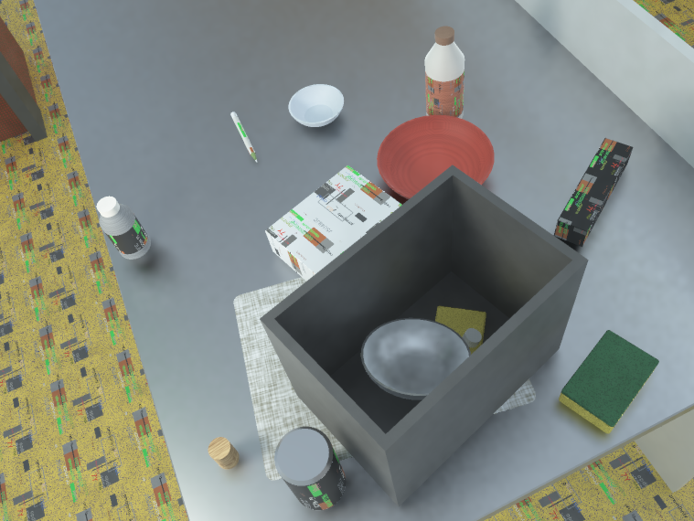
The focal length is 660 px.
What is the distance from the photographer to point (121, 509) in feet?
5.599

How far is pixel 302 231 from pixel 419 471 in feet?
1.279

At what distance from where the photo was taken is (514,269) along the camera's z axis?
0.819 metres

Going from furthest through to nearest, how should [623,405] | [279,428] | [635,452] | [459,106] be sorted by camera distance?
1. [635,452]
2. [459,106]
3. [279,428]
4. [623,405]

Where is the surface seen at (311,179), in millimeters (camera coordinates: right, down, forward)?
(-60, -136, 1110)

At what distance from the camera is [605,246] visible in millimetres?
967

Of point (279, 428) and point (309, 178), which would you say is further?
point (309, 178)

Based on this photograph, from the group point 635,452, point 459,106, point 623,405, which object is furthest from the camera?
point 635,452

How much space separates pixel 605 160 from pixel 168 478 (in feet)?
4.420

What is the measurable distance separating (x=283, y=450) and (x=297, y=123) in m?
0.646

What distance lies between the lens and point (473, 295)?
3.099 ft

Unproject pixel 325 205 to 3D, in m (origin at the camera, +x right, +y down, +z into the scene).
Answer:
(-0.032, -0.084, 1.000)

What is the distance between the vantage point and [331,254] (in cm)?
94.8

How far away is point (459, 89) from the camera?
1.077m

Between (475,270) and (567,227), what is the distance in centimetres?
16.4

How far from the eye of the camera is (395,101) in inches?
46.76

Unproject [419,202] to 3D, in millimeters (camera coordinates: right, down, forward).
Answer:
(85, -69, 776)

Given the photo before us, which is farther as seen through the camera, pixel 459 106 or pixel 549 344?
pixel 459 106

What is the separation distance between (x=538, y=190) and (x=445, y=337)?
32.2cm

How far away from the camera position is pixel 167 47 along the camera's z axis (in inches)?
53.42

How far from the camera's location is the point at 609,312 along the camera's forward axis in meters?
0.909

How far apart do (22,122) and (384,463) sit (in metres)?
2.273
